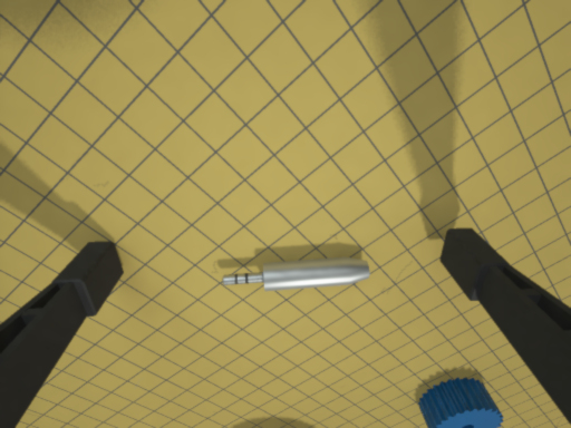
camera distance difference the plug near [305, 273] vs the spot at pixel [73, 47] = 3.1 centimeters
greater camera distance (the spot at pixel [437, 236], the gear near [460, 406]) = The gear near [460, 406]
farther from lens, the spot at pixel [385, 319] or the spot at pixel [504, 322] = The spot at pixel [385, 319]
viewer distance to the spot at pixel [332, 299] = 12.5 centimeters
the spot at pixel [226, 169] z distance from camera = 9.4 centimeters
lens-to-spot at pixel [398, 336] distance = 14.0 centimeters
the spot at pixel [398, 336] → the gear near [460, 406] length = 5.0 centimeters
